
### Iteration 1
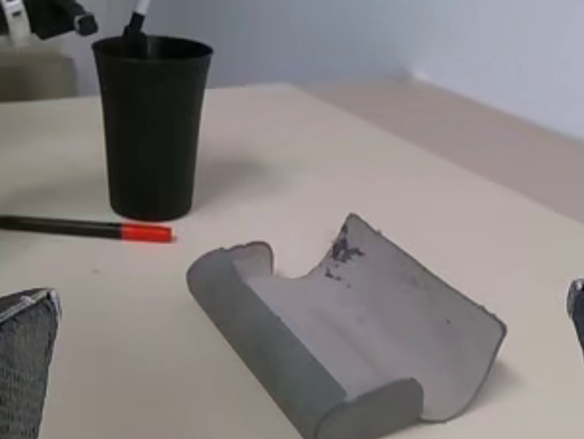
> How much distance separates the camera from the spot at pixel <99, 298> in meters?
0.431

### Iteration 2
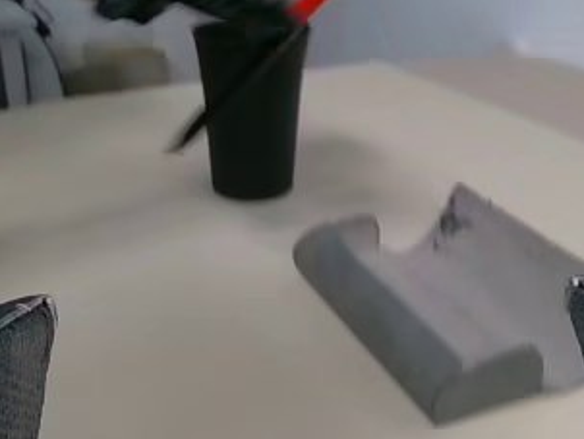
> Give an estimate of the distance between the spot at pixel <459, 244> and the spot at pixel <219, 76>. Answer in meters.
0.181
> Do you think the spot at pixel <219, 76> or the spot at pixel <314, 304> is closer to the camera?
spot at pixel <314, 304>
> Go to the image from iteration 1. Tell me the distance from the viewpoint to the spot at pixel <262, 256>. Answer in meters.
0.462

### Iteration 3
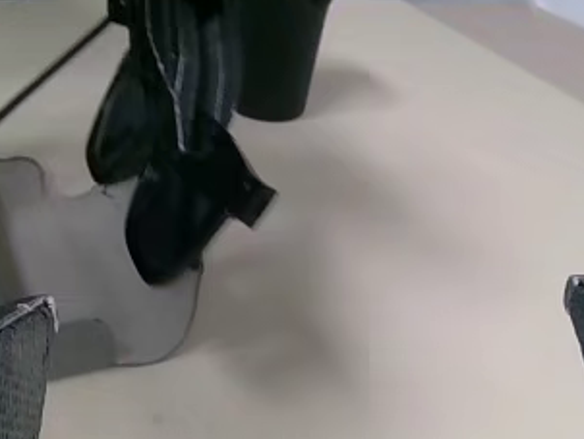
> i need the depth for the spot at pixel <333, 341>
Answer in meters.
0.359
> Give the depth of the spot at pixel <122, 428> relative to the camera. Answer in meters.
0.296

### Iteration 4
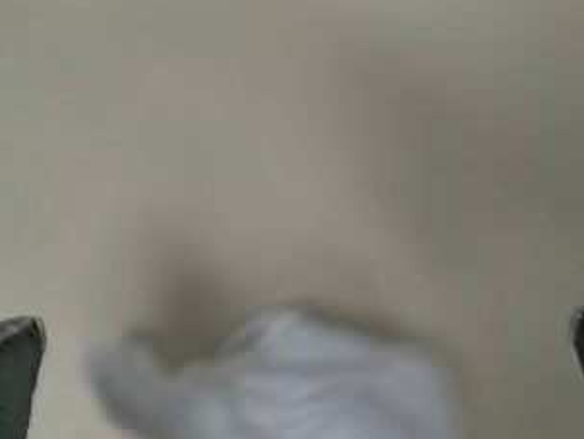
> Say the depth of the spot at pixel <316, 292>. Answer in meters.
0.147
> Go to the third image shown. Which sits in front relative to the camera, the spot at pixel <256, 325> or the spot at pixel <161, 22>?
spot at pixel <161, 22>
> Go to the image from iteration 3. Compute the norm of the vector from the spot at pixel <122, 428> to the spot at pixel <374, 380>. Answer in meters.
0.114
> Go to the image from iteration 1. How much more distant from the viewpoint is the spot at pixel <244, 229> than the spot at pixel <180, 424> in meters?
0.198
